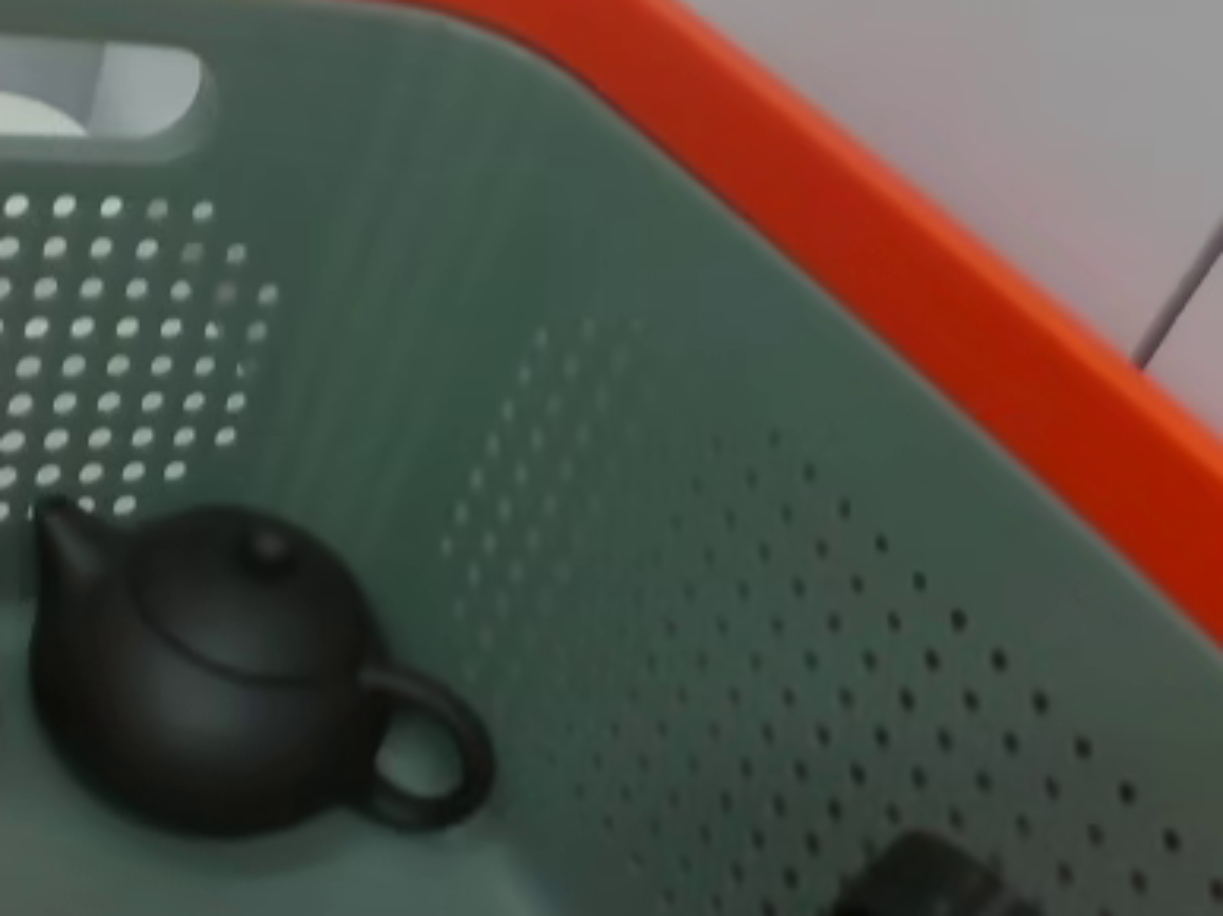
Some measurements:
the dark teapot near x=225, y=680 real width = 8.0 cm.
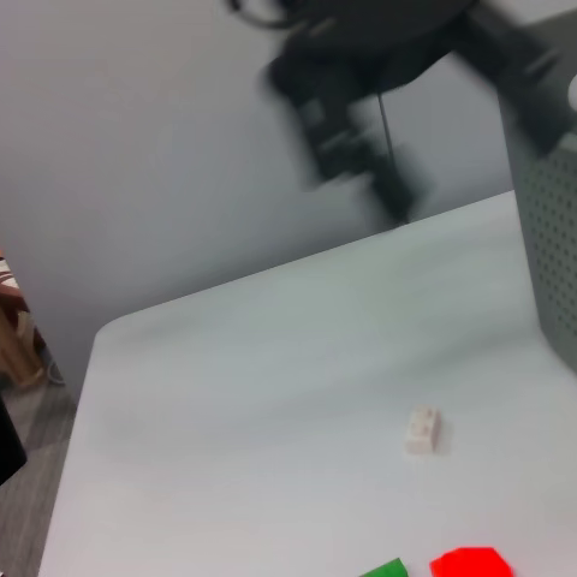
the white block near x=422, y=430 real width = 1.9 cm.
